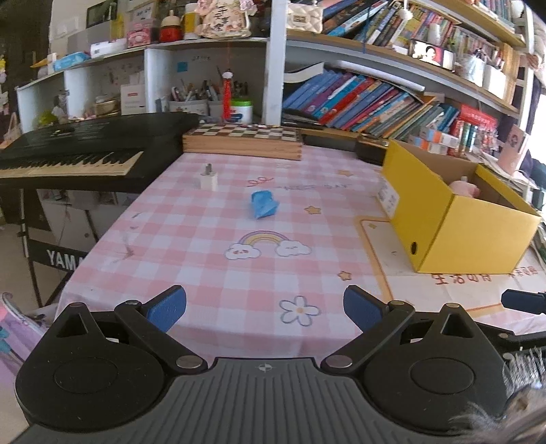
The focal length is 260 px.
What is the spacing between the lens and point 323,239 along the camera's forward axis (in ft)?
1.114

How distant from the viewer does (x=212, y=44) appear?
0.665 meters

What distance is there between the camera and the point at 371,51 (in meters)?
0.564

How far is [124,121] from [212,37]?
370 mm

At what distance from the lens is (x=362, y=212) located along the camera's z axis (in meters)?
0.408

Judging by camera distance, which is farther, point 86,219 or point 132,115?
point 86,219

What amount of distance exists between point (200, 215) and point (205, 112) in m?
0.610

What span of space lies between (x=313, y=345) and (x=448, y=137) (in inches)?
32.74

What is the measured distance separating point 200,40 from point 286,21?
0.865ft

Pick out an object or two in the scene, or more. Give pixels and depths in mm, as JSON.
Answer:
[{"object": "pink checked tablecloth", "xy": [218, 260], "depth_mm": 295}, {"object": "white plug adapter", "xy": [208, 178], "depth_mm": 419}, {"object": "wooden chessboard box", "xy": [243, 140], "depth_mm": 566}, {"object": "yellow cardboard box", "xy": [478, 239], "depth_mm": 248}, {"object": "black keyboard", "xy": [75, 154], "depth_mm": 551}]

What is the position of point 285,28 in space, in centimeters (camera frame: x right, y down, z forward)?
(5.6, -52.0, 52.0)

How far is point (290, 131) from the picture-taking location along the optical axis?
631 millimetres

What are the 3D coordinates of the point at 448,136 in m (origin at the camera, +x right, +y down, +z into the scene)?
(0.622, -0.305, 0.651)

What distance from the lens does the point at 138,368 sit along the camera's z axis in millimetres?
53

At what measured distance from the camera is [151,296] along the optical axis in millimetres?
240

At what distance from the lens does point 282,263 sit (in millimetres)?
297

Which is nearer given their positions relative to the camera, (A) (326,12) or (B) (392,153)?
(B) (392,153)

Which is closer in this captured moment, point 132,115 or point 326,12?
point 326,12
